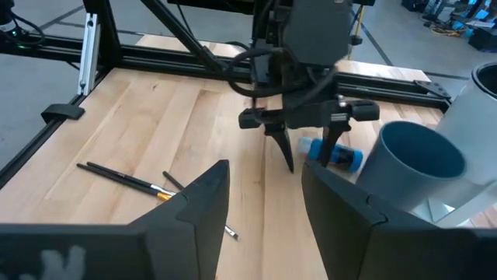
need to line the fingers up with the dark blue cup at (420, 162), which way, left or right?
Right!
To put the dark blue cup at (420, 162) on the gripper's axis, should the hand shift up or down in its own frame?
In the end effector's frame, pointing straight at the dark blue cup at (420, 162) requires the gripper to move down.
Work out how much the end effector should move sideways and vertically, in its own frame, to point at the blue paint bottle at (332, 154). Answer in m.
Move the gripper 0.118 meters to the right and 0.094 meters down.
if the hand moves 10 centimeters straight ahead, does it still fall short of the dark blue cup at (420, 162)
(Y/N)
Y
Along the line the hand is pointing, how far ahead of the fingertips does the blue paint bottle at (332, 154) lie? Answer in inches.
9.8 inches ahead.
